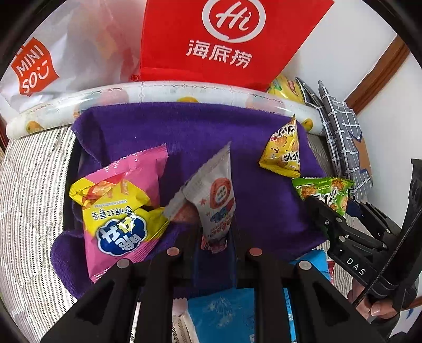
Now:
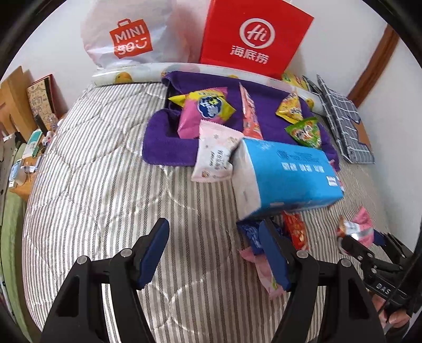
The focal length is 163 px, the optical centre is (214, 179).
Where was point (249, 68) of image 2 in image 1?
[217, 77]
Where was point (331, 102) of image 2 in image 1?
[337, 125]
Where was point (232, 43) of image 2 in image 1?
[190, 37]
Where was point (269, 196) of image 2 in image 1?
out of view
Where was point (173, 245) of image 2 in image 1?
out of view
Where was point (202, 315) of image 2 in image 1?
out of view
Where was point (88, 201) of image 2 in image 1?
out of view
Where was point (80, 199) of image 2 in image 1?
out of view
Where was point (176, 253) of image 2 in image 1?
out of view
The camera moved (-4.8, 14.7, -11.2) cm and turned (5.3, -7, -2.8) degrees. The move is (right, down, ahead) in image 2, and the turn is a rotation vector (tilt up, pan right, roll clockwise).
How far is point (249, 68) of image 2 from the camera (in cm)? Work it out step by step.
Same point in image 1: (217, 77)
Lens distortion: too large to triangulate
Depth by eye ≈ 34.3 cm
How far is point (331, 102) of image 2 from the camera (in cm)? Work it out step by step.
Same point in image 1: (337, 125)
Lens distortion: too large to triangulate
Depth by eye ≈ 34.2 cm
